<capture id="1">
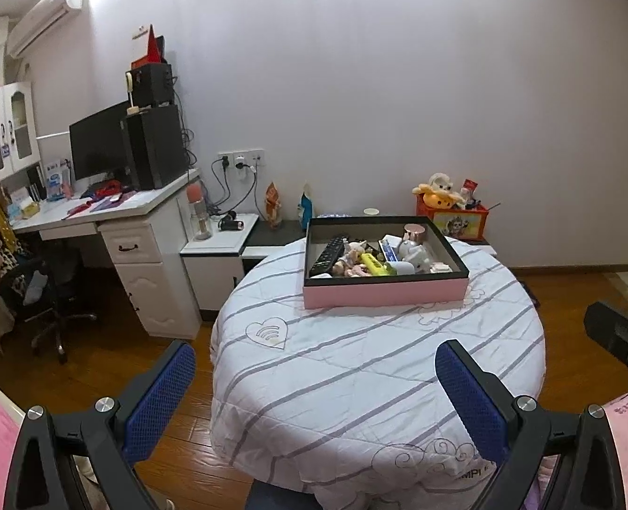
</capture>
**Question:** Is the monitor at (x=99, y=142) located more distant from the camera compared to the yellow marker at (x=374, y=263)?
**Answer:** Yes.

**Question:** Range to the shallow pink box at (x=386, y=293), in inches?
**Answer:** 17.9 inches.

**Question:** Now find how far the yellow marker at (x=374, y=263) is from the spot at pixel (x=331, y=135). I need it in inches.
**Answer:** 39.4 inches.

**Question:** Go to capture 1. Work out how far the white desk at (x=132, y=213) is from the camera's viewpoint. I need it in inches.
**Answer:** 38.2 inches.

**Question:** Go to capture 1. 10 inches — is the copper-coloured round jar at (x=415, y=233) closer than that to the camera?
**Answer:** No.

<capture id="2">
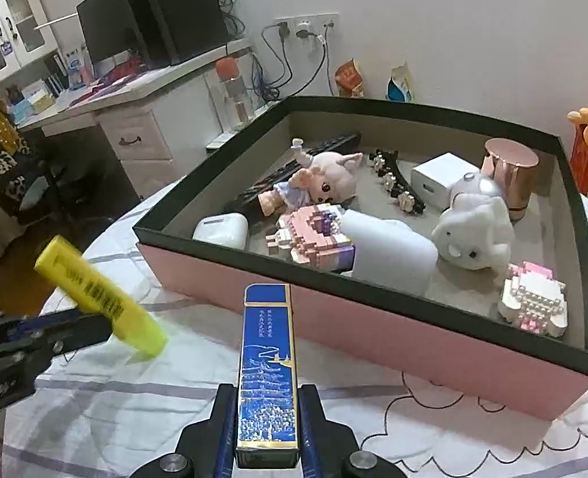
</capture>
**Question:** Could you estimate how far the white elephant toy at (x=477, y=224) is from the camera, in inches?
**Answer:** 7.4 inches.

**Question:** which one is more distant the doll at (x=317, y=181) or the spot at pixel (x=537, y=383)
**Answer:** The doll at (x=317, y=181).

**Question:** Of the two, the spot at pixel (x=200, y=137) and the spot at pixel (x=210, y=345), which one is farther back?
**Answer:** The spot at pixel (x=200, y=137).

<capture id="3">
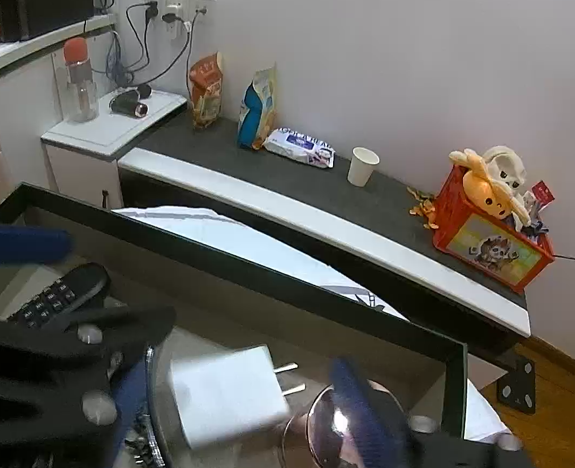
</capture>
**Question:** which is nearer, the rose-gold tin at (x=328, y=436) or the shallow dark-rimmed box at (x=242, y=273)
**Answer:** The rose-gold tin.

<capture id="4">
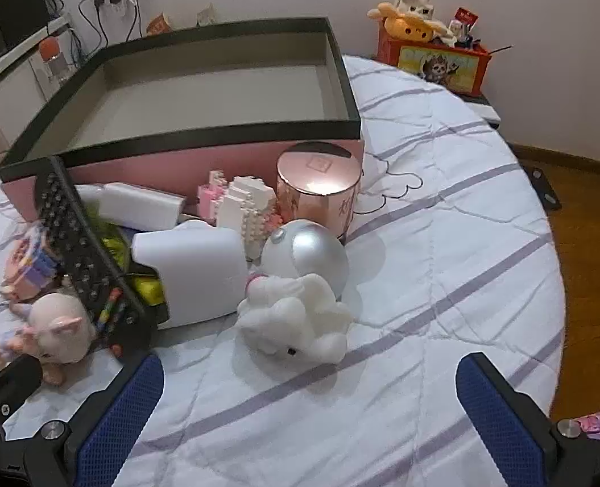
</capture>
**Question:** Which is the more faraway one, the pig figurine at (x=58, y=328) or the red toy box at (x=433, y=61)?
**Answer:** The red toy box.

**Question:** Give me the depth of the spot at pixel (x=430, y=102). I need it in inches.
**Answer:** 12.3 inches.

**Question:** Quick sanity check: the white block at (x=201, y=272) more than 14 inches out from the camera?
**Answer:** No.

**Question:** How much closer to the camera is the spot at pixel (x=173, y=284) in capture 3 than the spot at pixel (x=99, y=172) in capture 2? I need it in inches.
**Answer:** 55.6 inches.

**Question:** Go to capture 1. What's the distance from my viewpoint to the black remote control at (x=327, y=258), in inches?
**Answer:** 22.1 inches.

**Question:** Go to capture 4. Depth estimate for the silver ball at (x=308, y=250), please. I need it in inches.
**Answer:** 6.4 inches.

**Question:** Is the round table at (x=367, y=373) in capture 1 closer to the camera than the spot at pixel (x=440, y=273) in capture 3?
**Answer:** Yes.

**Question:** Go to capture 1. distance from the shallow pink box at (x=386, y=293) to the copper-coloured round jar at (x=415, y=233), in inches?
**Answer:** 7.2 inches.

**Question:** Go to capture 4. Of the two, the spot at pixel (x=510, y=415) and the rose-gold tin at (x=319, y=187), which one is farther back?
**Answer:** The rose-gold tin at (x=319, y=187).

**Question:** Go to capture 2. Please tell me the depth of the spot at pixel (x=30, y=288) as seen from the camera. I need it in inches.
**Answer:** 57.6 inches.

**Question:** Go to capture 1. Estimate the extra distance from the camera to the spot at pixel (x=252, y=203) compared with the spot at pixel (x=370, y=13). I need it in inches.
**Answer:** 21.0 inches.

